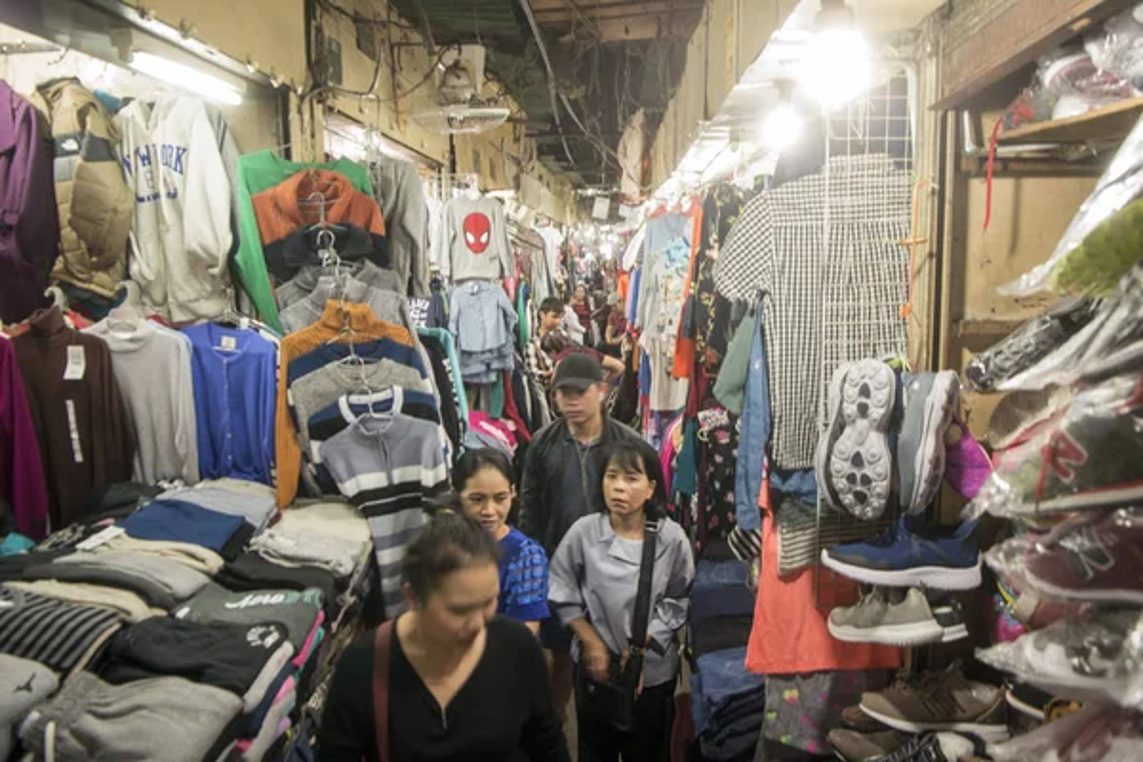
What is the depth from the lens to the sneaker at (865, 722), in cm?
254.3
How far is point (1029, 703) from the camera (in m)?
1.937
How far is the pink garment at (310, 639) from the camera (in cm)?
202.9
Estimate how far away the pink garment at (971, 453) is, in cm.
220.5
